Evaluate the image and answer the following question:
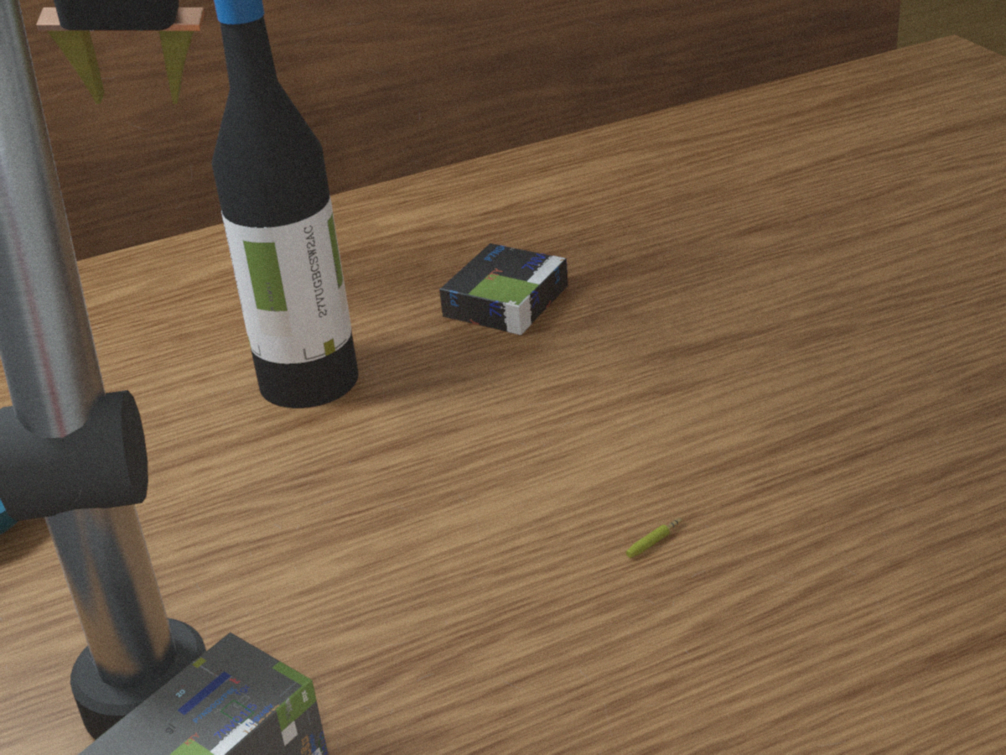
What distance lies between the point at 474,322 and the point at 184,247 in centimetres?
31.3

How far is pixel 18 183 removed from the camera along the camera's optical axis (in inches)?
24.28

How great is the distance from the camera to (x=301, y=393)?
1.008 m

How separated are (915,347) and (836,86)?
0.499m

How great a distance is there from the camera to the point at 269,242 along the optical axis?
3.077 ft

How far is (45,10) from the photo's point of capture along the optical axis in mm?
980

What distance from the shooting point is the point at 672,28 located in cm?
150.4

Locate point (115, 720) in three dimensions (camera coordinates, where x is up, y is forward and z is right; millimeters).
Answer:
(-183, 736, -207)

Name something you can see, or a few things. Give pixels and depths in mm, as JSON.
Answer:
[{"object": "plug", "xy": [651, 538], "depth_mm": 856}, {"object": "bottle", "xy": [279, 226], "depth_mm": 932}]

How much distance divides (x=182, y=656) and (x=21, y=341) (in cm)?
21.5

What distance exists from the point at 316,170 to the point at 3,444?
1.133 ft

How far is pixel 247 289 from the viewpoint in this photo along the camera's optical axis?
3.181ft

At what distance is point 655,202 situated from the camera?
124.6 centimetres

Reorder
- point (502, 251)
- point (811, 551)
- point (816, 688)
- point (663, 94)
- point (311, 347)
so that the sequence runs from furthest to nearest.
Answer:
point (663, 94)
point (502, 251)
point (311, 347)
point (811, 551)
point (816, 688)

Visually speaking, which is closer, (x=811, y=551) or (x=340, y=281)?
(x=811, y=551)

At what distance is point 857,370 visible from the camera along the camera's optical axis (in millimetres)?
1002

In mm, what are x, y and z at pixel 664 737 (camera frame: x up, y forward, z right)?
(-192, 733, 86)

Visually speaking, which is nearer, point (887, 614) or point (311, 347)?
point (887, 614)
